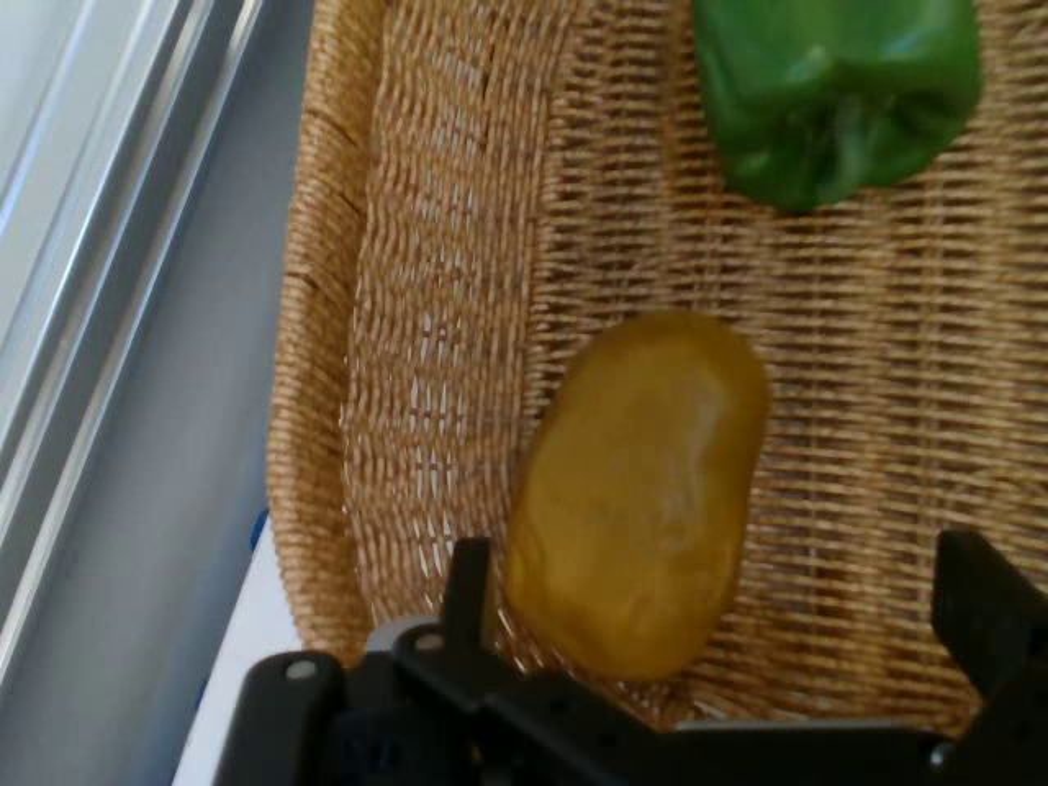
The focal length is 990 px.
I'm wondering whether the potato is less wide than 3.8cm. No.
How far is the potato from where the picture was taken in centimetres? The potato sits about 22.9cm away.
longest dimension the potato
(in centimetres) It's 9.1cm long.
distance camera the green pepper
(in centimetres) Close to 22.9cm.
